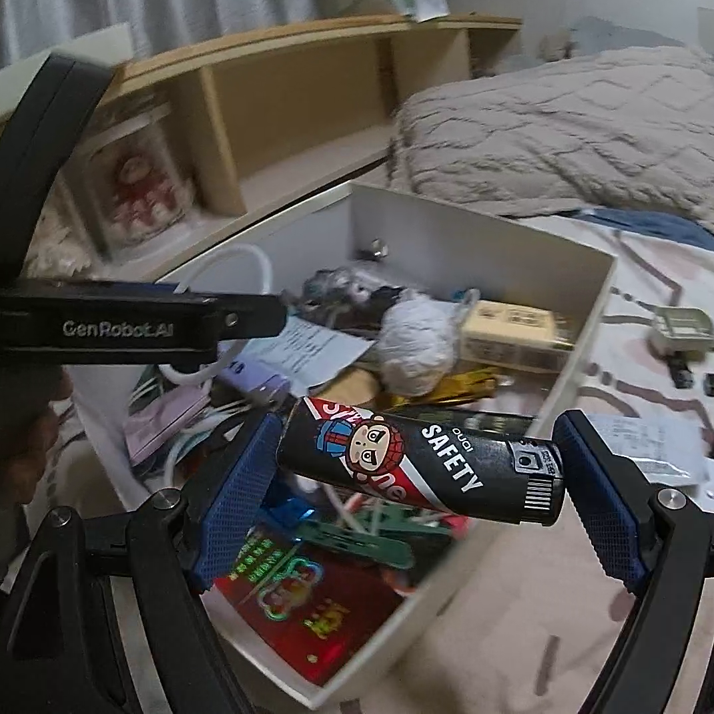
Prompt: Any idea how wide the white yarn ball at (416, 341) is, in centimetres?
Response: 4.7

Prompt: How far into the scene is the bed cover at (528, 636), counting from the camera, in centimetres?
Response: 16.2

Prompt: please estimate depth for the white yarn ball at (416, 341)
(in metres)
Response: 0.231

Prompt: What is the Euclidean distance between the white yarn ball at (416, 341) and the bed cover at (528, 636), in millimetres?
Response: 180

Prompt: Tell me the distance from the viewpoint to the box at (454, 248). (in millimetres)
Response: 353

